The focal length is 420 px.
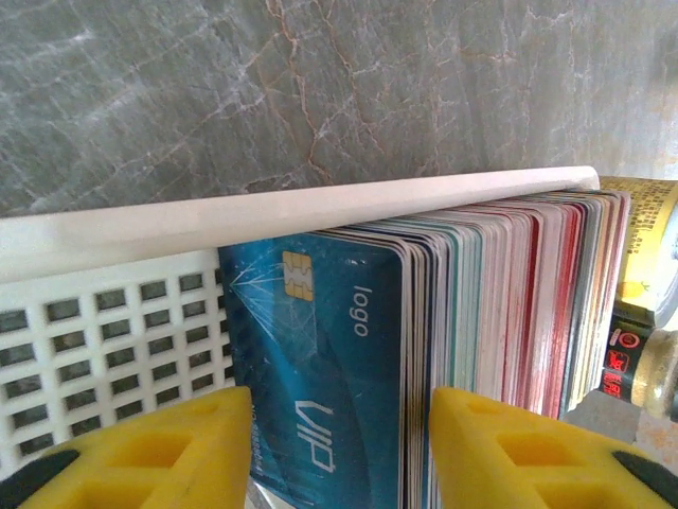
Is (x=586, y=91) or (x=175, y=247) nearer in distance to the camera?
(x=175, y=247)

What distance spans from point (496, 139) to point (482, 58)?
0.036 metres

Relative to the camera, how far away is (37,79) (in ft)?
0.267

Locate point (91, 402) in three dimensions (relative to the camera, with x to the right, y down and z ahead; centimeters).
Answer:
(-6.0, 3.6, 9.9)

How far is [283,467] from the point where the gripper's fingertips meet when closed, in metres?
0.031

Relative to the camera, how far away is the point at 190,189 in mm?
105

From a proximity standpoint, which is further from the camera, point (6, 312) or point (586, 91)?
point (586, 91)

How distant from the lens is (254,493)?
0.134 metres

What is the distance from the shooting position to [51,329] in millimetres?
90

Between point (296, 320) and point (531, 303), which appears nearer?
point (296, 320)

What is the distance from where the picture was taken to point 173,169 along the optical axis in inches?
3.99

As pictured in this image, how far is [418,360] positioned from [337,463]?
0.112ft

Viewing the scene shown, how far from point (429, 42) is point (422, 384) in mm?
120

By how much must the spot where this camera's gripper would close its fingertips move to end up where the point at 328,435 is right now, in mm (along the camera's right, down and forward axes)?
(-4, 8, 4)

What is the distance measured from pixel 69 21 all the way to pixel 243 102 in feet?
0.130

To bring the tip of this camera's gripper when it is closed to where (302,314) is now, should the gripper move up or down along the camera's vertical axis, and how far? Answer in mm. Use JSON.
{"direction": "up", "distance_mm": 21}

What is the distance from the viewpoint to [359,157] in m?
0.139

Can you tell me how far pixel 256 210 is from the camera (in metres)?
0.079

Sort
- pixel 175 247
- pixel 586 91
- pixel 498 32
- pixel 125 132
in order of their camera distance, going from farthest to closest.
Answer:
pixel 586 91, pixel 498 32, pixel 125 132, pixel 175 247

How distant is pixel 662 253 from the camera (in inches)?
7.15

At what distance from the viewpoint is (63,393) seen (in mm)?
94

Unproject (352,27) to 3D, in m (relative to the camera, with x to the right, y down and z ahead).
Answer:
(0.003, -0.068, 0.125)

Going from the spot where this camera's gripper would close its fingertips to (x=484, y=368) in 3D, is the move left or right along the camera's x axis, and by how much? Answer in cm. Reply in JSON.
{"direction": "right", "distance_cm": 3.7}

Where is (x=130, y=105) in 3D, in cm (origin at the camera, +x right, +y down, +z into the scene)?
(-4.8, -3.3, 9.3)

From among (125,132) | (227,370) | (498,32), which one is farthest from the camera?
(498,32)
